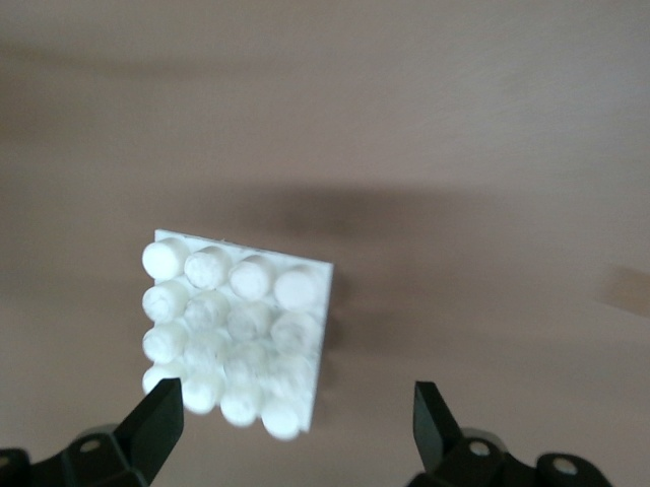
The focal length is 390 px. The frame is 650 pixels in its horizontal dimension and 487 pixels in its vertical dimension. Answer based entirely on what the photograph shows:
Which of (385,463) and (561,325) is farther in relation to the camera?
(385,463)

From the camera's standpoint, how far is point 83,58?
269 millimetres

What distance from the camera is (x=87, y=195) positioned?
293mm

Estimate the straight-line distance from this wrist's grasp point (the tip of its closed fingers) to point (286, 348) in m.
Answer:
0.04

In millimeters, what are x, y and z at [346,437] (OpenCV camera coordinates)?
(14, 141, 285)

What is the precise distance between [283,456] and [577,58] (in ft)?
1.06

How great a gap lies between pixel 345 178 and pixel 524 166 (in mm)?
102

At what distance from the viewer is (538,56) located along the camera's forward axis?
205 millimetres

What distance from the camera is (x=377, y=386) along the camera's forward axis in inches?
10.63

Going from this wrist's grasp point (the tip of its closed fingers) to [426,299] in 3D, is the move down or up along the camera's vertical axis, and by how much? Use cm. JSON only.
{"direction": "up", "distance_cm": 2.5}

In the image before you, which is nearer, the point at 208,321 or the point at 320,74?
the point at 208,321

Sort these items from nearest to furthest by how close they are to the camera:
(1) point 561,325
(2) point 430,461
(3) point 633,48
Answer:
1. (2) point 430,461
2. (3) point 633,48
3. (1) point 561,325

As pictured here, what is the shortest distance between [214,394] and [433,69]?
0.22 meters

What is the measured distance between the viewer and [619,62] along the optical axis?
197 millimetres

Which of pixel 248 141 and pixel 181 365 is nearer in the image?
pixel 181 365

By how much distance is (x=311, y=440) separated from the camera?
29.3 cm

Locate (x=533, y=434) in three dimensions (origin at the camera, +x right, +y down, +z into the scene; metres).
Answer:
(0.133, 0.123, 0.251)

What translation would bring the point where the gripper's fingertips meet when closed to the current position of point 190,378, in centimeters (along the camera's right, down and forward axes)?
(-6.5, 1.5, 5.3)

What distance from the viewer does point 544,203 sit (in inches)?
8.65

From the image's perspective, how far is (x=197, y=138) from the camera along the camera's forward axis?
0.861 ft

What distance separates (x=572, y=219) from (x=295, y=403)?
0.603 ft

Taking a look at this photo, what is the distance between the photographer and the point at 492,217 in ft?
0.75

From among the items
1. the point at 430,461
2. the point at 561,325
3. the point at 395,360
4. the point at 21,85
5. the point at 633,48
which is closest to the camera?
the point at 430,461

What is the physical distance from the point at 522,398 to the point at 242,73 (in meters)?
0.27

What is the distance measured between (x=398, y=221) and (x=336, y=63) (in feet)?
0.33

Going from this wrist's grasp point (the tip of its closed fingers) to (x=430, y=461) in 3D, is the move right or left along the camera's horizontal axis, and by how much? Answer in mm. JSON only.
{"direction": "right", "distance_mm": 43}

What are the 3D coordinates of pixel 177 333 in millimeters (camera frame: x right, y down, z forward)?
(-83, 49, 216)
